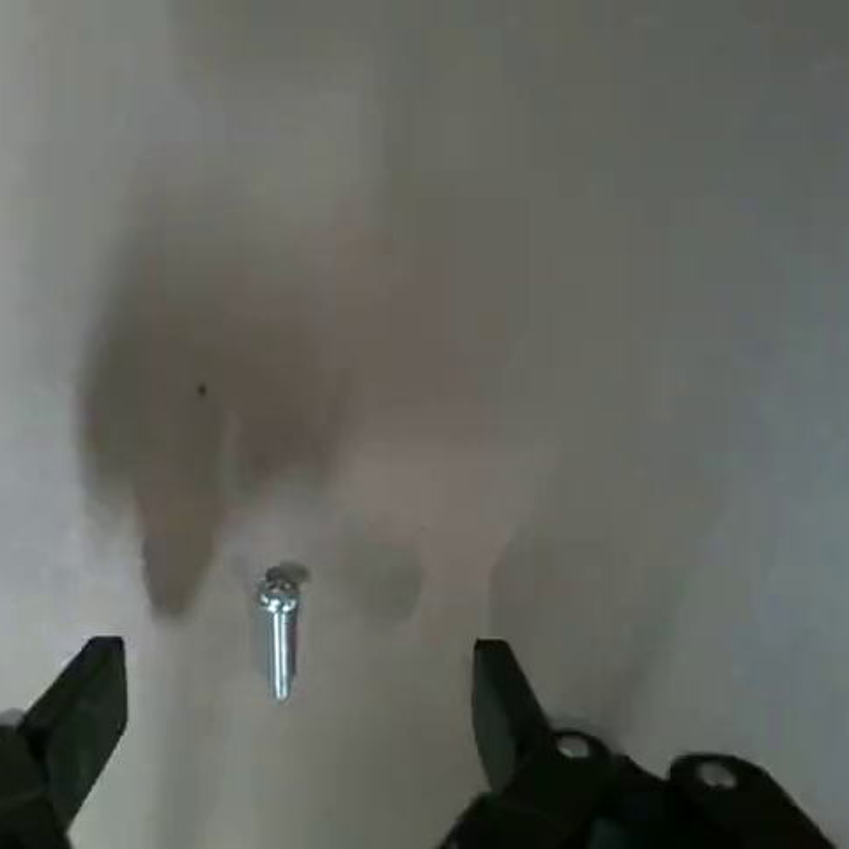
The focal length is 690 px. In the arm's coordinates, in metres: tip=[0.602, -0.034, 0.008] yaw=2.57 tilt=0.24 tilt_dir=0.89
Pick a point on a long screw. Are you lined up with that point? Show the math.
Long screw: pixel (280, 628)
Going straight down, the gripper lands at: (306, 631)
Gap right in the picture ≈ -0.005 m
Gap up in the picture ≈ 0.005 m
Picture right, in the arm's axes = (cos(yaw), sin(yaw)) = (cos(2.57), sin(2.57)) = (-0.841, 0.541)
Picture up, in the arm's axes = (-sin(yaw), cos(yaw)) = (-0.541, -0.841)
Move = gap right × picture right + gap up × picture up = -0.005 × (-0.841, 0.541) + 0.005 × (-0.541, -0.841) = (0.001, -0.007) m
Goal = tip + move = (0.602, -0.034) + (0.001, -0.007) = (0.603, -0.041) m
Distance to move = √(0.001² + (-0.007)²) = 0.007 m
Lined up (within 0.02 m)? 0.007 < 0.02, so yes
